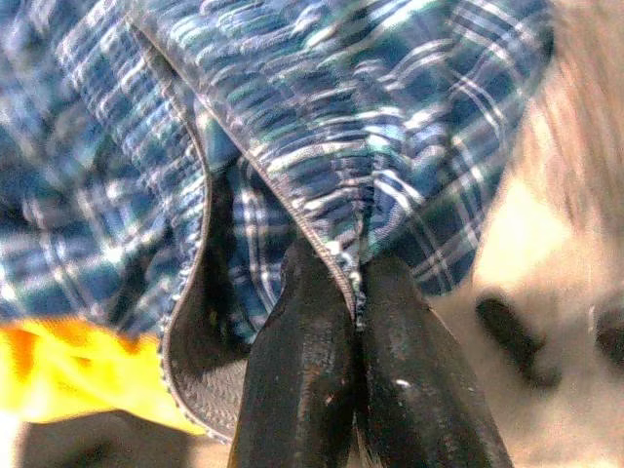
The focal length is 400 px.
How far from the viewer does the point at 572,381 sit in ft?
2.223

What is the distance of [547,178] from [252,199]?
0.803 meters

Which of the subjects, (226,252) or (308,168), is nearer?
(308,168)

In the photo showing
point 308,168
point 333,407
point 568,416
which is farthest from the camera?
point 568,416

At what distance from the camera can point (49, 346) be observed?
12.2 centimetres

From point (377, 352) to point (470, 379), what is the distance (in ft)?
0.056

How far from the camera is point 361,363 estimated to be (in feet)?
0.205

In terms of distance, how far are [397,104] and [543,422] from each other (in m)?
0.764

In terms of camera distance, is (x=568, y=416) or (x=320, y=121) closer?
(x=320, y=121)

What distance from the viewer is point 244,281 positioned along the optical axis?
113mm

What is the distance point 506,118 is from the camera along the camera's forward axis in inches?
4.39

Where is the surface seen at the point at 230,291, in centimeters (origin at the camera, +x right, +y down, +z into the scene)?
(-2.4, 1.6, 11.3)

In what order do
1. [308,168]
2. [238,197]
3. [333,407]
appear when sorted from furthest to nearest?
[238,197] > [308,168] > [333,407]

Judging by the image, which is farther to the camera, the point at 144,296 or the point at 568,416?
the point at 568,416

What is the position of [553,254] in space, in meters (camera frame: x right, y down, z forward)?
(0.435, 0.039, 0.725)

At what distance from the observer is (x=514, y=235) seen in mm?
728

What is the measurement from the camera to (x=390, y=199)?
0.286 feet

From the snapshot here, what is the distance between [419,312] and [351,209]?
0.084 ft

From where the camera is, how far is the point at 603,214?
2.428 feet

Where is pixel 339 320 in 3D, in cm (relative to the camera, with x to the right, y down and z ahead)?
(0.4, 1.4, 6.5)

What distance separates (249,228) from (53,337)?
0.228 feet

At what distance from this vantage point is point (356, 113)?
9.9 cm

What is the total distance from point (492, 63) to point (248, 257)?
0.087 meters
